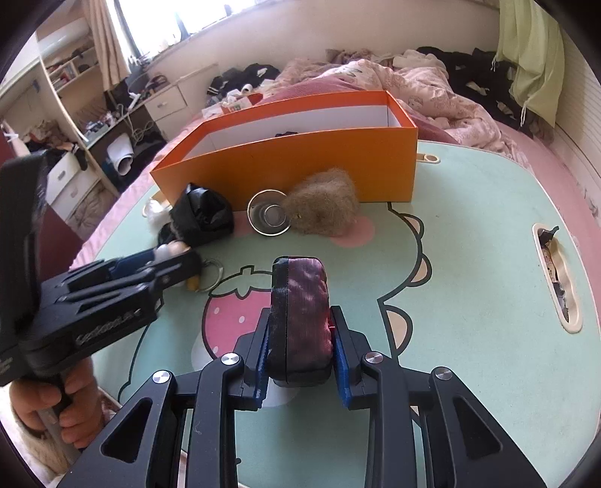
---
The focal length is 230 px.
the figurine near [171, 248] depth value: 0.165 metres
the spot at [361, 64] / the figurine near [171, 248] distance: 0.580 metres
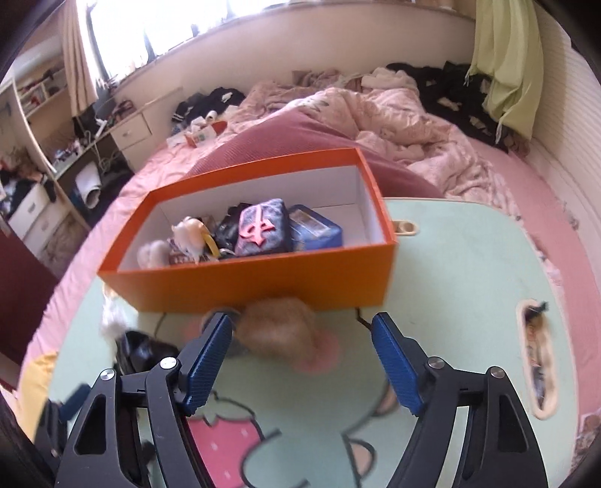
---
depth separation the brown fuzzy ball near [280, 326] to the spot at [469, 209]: 0.075 metres
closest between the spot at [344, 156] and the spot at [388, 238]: the spot at [388, 238]
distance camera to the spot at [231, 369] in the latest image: 0.157 metres
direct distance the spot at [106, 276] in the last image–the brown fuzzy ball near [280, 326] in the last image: 0.181 metres
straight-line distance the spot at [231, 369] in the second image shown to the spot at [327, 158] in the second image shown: 0.210 metres
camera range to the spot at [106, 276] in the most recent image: 0.164 metres
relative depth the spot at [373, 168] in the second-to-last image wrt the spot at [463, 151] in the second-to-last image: -0.033 metres
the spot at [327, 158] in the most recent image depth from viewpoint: 0.216 metres
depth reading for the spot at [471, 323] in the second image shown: 0.138 metres
